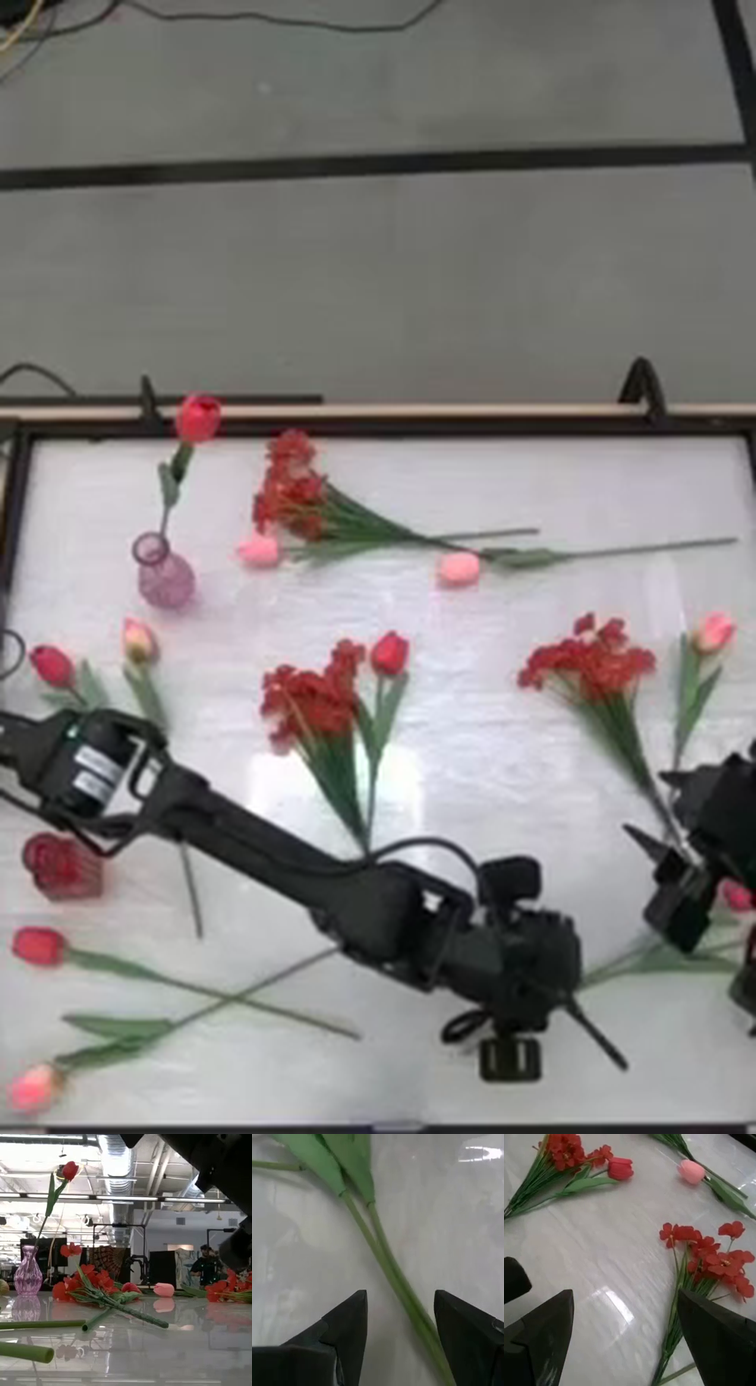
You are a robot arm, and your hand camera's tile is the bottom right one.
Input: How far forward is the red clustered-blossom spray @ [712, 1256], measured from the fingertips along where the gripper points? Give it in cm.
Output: 18.2 centimeters.
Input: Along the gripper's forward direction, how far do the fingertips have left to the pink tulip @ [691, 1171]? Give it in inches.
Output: 12.7 inches.
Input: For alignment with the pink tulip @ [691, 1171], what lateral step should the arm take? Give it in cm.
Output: Right by 13.7 centimeters.
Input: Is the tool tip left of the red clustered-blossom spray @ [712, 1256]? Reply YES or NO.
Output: YES.
